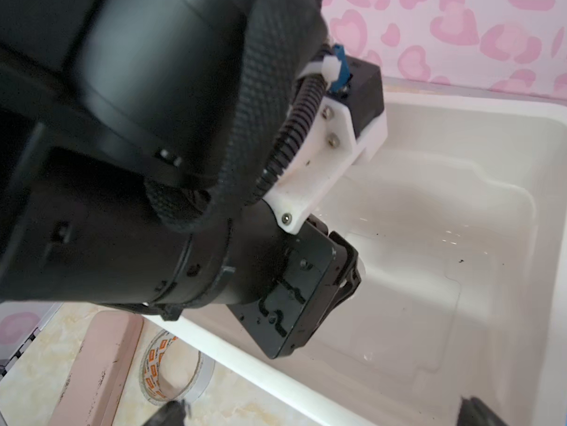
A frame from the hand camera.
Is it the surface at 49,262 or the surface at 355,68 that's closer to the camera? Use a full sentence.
Of the two, the surface at 49,262 and the surface at 355,68, the one nearest the camera is the surface at 49,262.

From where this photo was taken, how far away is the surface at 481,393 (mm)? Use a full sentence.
From the lens, the surface at 481,393 is about 264 mm away.

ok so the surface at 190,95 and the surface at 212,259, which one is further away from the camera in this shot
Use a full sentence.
In terms of distance to the camera, between the surface at 190,95 and the surface at 212,259 the larger belongs to the surface at 212,259.

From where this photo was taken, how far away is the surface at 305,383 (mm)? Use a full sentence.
In camera coordinates, the surface at 305,383 has a depth of 174 mm.

